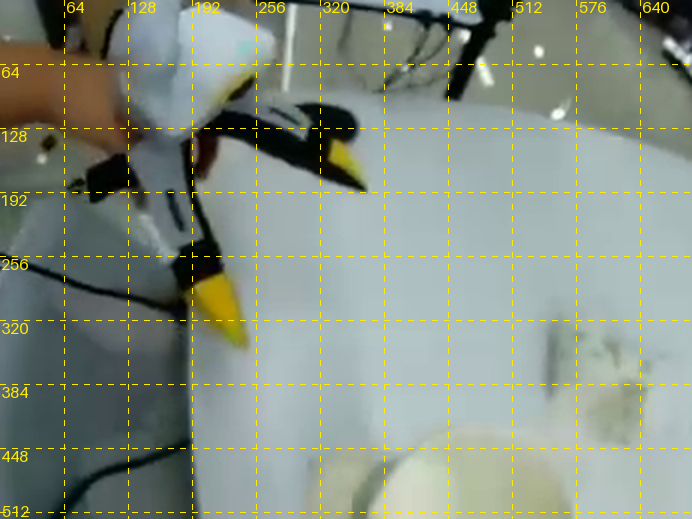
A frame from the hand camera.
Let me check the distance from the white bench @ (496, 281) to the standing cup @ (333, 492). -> 27.4 cm
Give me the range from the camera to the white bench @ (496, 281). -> 43.7 cm
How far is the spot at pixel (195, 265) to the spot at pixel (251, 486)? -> 20.0 cm
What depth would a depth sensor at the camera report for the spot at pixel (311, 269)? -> 40.9 cm
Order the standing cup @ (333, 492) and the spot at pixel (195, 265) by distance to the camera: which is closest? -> the spot at pixel (195, 265)
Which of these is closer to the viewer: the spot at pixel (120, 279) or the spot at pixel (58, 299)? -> the spot at pixel (58, 299)
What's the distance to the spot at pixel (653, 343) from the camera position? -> 43.9 cm
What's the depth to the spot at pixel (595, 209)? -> 52.9 cm
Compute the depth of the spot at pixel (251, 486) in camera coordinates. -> 30.3 cm
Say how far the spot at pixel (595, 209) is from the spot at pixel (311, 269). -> 41.6 cm
